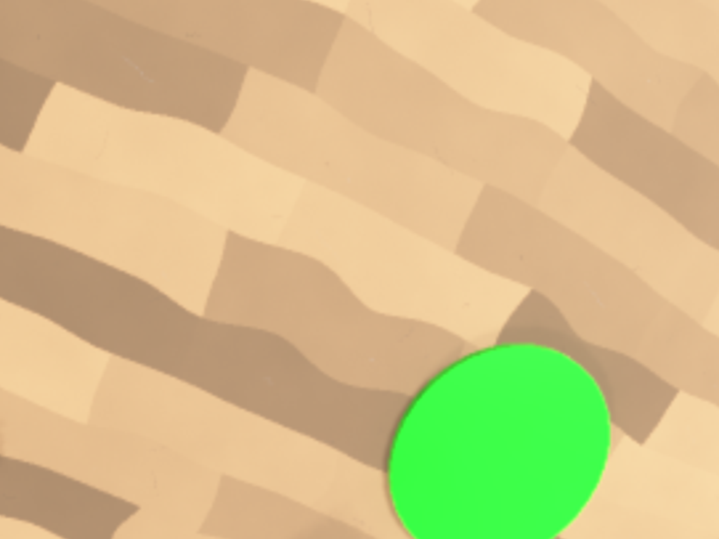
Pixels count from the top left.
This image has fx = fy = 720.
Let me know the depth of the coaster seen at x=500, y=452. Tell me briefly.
About 0.259 m from the camera.
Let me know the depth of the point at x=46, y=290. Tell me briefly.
About 0.220 m from the camera.
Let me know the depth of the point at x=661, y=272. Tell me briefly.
About 0.262 m from the camera.
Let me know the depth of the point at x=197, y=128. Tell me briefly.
About 0.220 m from the camera.
